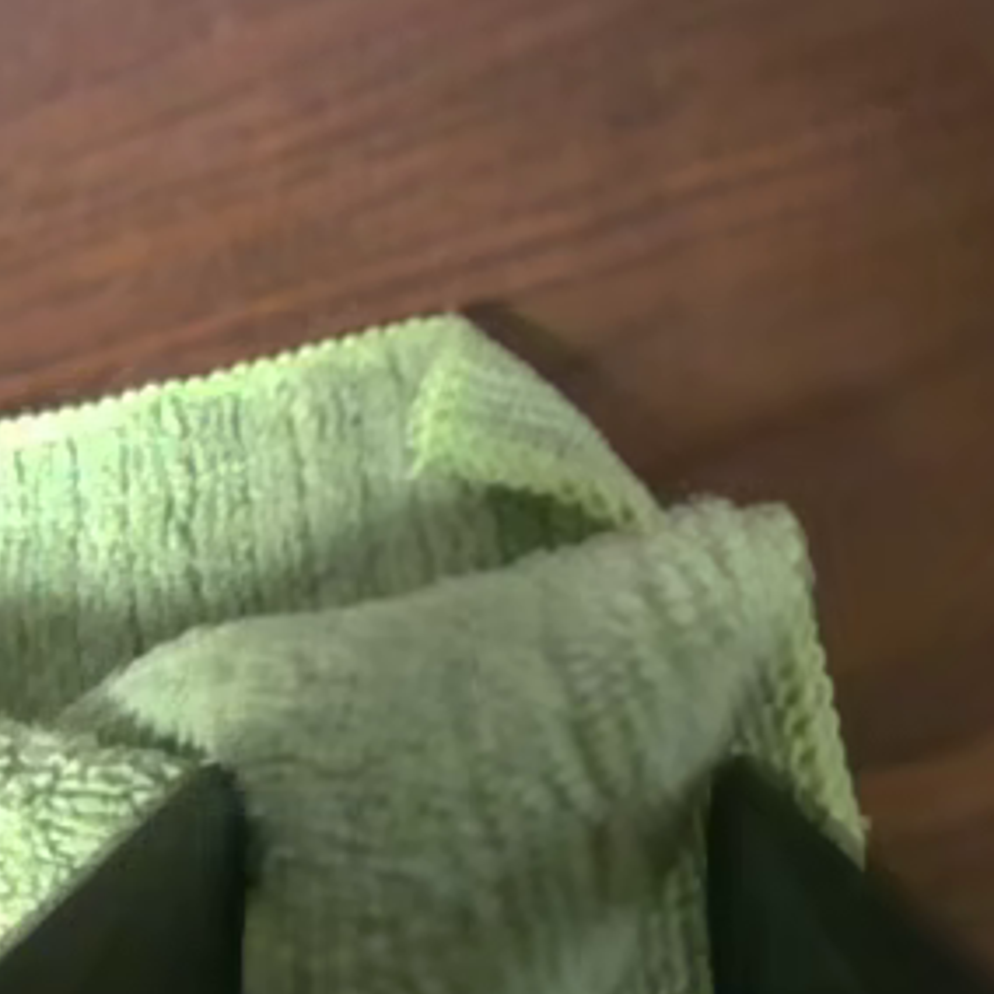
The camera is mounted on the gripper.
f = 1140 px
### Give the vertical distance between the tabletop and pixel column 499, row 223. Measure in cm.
0.0 cm

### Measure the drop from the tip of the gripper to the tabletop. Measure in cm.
3.1 cm

